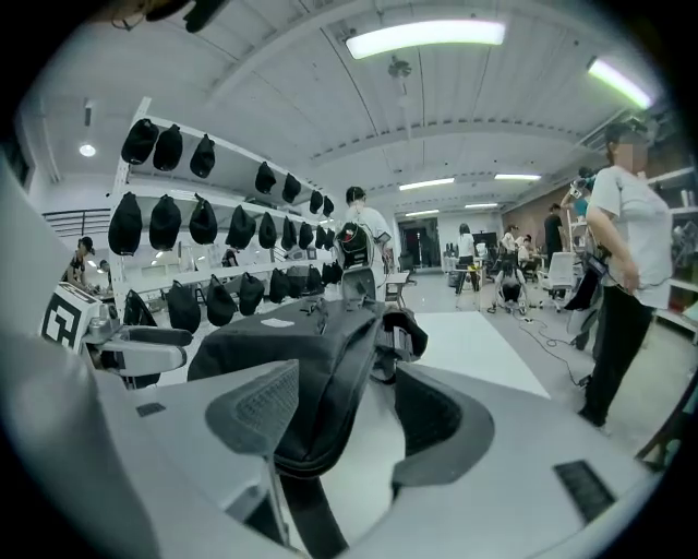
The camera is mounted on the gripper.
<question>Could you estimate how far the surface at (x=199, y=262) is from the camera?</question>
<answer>The camera sees the surface at (x=199, y=262) at a depth of 4.5 m.</answer>
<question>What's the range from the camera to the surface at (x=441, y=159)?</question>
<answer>From the look of it, the surface at (x=441, y=159) is 2.6 m from the camera.</answer>
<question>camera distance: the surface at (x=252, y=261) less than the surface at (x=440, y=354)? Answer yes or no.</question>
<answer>no</answer>
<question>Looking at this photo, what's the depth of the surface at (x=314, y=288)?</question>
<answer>The distance from the camera to the surface at (x=314, y=288) is 1.6 m.</answer>
